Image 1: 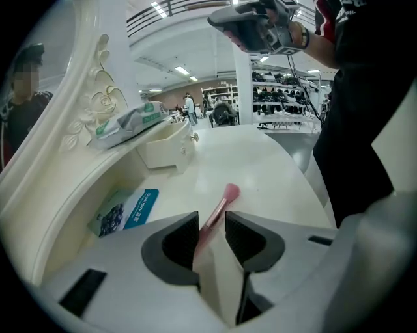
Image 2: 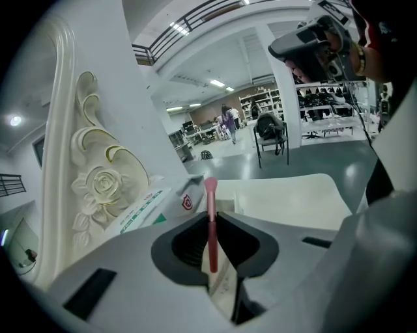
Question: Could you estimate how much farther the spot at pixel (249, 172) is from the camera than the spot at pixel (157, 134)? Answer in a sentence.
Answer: The camera's distance to the spot at pixel (249, 172) is greater than its distance to the spot at pixel (157, 134) by 136.4 cm.

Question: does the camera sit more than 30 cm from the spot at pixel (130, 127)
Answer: No

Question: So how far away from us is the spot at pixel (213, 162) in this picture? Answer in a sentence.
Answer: The picture puts the spot at pixel (213, 162) at a depth of 255.5 cm.

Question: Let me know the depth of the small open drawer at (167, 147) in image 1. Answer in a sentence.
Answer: The camera sees the small open drawer at (167, 147) in image 1 at a depth of 16.9 cm.

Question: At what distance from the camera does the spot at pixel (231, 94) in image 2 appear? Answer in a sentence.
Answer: The estimated depth of the spot at pixel (231, 94) in image 2 from the camera is 398.6 cm.

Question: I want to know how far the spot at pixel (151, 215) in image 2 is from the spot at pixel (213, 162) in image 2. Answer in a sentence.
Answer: The estimated distance from the spot at pixel (213, 162) in image 2 to the spot at pixel (151, 215) in image 2 is 247.4 cm.

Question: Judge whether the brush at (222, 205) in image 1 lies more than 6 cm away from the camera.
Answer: Yes

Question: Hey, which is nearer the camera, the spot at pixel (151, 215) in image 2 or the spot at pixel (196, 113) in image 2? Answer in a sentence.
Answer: Looking at the spot at pixel (151, 215) in image 2 and the spot at pixel (196, 113) in image 2, what sits nearer the lens is the spot at pixel (151, 215) in image 2.

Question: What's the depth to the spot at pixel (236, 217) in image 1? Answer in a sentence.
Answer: The z-distance from the camera to the spot at pixel (236, 217) in image 1 is 9.0 cm.

